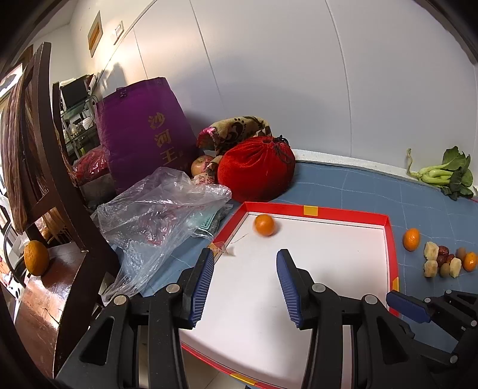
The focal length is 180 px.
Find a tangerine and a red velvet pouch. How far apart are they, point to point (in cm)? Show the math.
Tangerine: pixel (264, 224), depth ≈ 28.4 cm
Red velvet pouch: pixel (256, 167), depth ≈ 35.0 cm
Gap in the image plane ≈ 10.4 cm
Depth gap = 35.0 − 28.4 = 6.6 cm
Total distance = √(gap in the image plane² + depth gap²) = √(10.4² + 6.6²) = 12.3 cm
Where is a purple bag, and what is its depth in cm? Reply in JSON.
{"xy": [143, 131], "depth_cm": 36.1}
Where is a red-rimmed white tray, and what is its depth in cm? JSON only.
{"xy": [343, 213], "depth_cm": 26.6}
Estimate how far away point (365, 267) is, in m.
0.200
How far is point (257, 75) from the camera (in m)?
0.410
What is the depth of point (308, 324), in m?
0.063
